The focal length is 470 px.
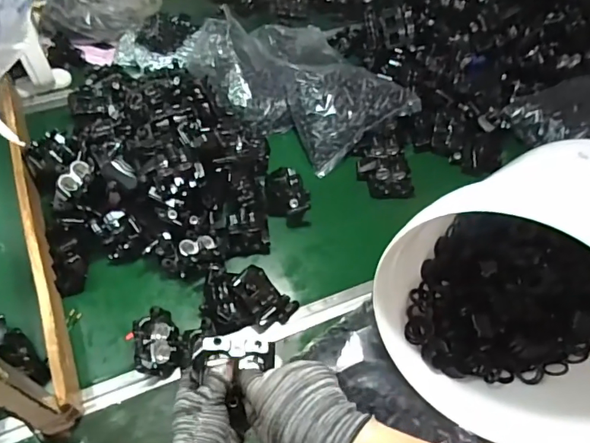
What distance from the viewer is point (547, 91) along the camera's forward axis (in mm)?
1052

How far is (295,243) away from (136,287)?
0.953ft

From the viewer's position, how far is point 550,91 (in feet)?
3.431

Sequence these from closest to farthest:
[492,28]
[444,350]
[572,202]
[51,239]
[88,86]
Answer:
[572,202], [444,350], [51,239], [88,86], [492,28]

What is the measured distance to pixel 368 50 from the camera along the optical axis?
1.073 m

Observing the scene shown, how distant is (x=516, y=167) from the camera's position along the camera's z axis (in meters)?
0.646

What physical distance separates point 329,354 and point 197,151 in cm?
39.6

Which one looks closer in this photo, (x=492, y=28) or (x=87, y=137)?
(x=87, y=137)

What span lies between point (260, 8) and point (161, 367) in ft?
2.982

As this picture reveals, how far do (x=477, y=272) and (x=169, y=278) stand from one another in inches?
19.36

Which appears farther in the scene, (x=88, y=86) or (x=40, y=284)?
(x=88, y=86)

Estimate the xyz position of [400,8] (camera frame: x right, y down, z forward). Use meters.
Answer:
(0.222, -0.452, 1.030)

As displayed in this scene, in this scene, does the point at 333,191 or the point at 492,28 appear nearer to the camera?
the point at 333,191

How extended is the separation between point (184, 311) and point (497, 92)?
0.780m

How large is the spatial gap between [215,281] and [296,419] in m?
0.392

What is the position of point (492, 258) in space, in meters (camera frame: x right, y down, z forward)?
(0.284, 0.054, 0.699)

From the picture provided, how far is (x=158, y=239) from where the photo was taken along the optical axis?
772 millimetres

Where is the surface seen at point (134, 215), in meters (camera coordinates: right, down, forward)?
(-0.276, -0.009, 0.798)

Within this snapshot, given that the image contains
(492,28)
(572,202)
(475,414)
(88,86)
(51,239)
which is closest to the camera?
(572,202)

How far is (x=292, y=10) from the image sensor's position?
1.206 meters

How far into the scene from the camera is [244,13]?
1197 millimetres

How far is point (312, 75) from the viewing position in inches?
37.61

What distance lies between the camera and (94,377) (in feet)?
2.328
